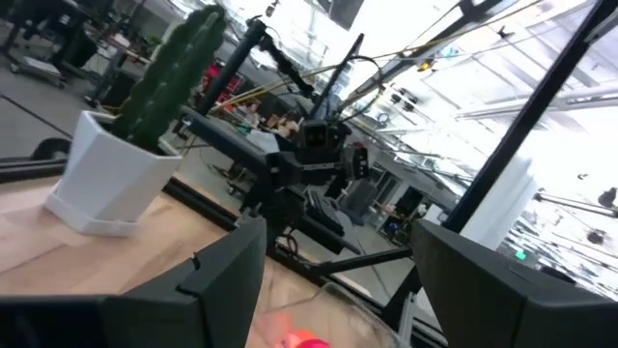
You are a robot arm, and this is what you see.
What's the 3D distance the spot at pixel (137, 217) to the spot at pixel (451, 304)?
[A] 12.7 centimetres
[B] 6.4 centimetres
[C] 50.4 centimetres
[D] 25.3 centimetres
C

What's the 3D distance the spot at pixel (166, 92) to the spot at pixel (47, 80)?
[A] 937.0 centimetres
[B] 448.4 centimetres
B

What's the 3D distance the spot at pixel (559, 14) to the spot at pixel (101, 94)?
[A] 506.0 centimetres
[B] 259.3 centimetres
A

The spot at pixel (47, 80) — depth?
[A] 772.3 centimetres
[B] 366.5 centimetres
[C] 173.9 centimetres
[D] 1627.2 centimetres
B

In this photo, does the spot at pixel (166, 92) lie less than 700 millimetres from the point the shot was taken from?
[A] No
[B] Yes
B

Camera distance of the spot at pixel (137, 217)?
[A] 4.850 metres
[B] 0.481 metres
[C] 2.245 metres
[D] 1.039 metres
B

